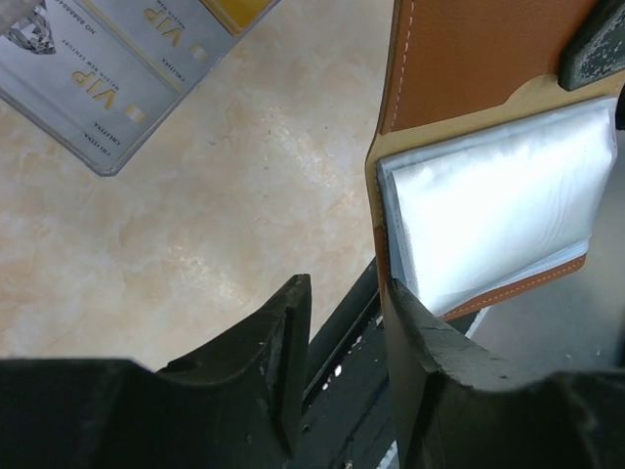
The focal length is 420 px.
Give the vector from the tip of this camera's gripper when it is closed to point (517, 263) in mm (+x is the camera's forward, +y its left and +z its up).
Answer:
(7, -67, 8)

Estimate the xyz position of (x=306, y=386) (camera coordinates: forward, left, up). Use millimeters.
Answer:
(390, 5, -140)

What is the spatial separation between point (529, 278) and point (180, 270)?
24.7cm

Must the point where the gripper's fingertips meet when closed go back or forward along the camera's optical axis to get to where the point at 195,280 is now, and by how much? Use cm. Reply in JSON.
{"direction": "forward", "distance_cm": 18.3}

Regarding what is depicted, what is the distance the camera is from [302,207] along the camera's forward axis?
362mm

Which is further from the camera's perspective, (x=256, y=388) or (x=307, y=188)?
(x=307, y=188)

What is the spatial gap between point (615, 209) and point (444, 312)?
0.563 m

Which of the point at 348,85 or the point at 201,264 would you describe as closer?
the point at 201,264

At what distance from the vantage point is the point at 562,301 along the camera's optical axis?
1.751 ft

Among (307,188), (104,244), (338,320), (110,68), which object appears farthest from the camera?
(338,320)

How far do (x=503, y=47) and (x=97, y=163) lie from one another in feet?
0.851

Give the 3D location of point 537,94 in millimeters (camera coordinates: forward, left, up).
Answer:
(128, -71, 44)

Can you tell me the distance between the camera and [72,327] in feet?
0.984

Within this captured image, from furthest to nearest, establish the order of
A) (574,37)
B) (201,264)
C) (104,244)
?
(201,264), (104,244), (574,37)

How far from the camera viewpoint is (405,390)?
89 mm

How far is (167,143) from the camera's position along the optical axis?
12.20 inches

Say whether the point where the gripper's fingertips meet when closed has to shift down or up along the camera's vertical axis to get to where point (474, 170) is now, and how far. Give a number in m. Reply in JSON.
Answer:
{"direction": "up", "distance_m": 0.040}

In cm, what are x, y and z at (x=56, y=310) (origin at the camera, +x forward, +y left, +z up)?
(29.4, 17.1, -5.1)

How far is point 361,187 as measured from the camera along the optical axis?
0.385m

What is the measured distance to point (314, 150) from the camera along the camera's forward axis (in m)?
0.360

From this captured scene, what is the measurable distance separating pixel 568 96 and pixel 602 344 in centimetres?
60.7

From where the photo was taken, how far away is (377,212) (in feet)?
0.456

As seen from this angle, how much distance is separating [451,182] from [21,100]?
0.260 metres

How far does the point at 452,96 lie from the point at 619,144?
59.0 centimetres

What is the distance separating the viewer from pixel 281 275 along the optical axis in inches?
14.26

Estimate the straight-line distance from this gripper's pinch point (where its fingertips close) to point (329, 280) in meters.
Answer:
0.235
